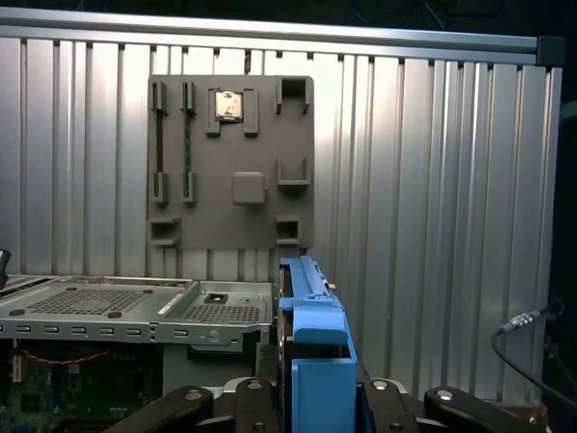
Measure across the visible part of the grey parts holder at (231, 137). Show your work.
Physical size ≈ 21.5 cm
Opposite edges: (231, 76), (231, 248)
Apparent size = 248 - 76 = 172 px
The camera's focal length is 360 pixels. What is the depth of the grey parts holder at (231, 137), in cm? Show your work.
Depth = focal length * physical size / apparent size = 360 * 21.5 / 172 = 45.0 cm
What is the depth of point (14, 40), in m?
0.44
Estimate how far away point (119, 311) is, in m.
0.31
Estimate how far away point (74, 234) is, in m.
0.45
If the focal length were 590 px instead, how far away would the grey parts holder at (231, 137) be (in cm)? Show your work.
Depth = focal length * physical size / apparent size = 590 * 21.5 / 172 = 73.8 cm
